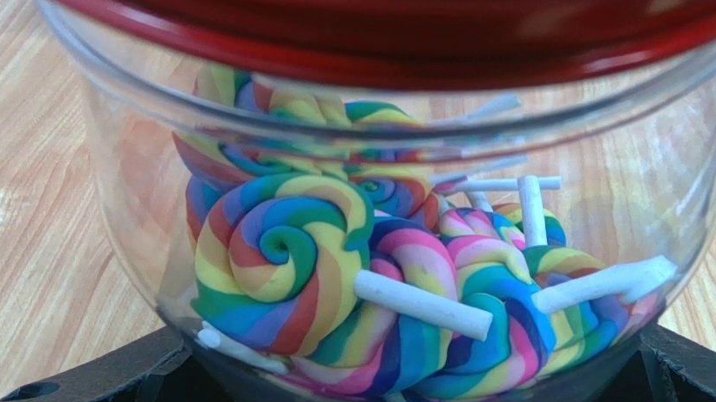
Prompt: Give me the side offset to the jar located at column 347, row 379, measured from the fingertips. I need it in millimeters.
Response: left by 9 mm

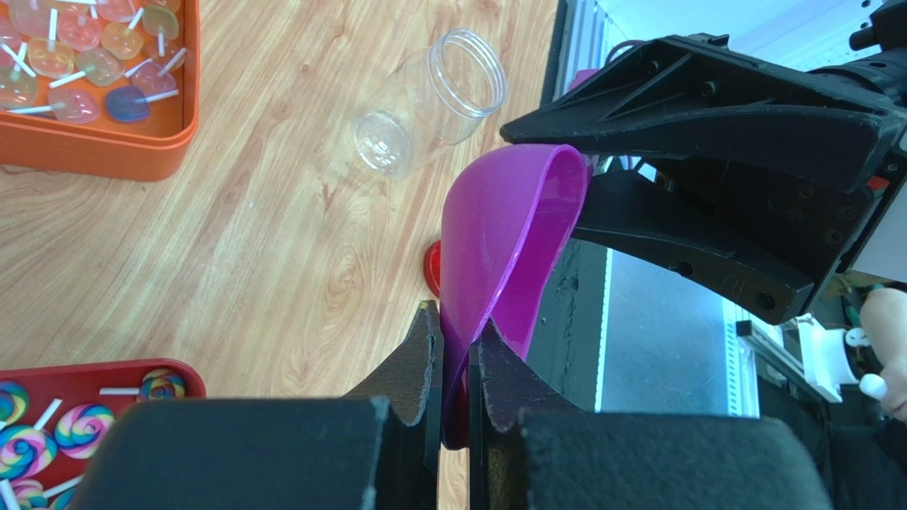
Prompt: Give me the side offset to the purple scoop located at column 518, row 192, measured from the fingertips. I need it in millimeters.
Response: right by 17 mm

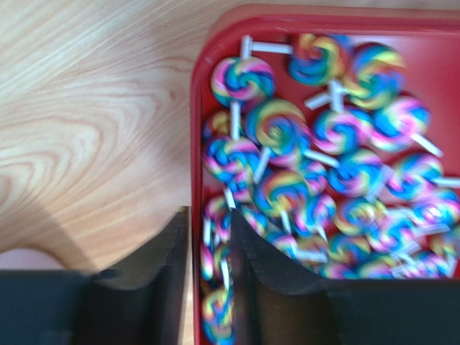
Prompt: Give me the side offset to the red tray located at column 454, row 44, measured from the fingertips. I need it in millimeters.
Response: right by 102 mm

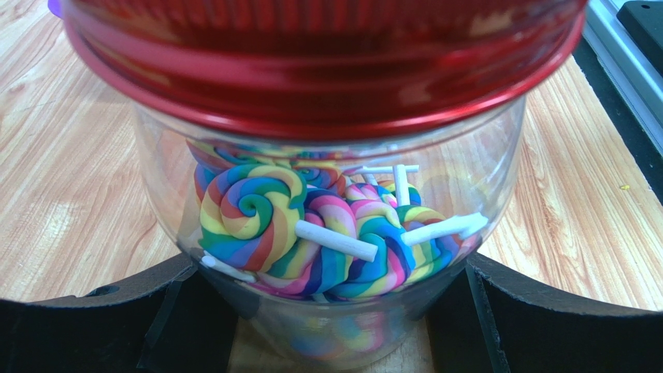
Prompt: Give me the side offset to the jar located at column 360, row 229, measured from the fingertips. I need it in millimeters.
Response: right by 6 mm

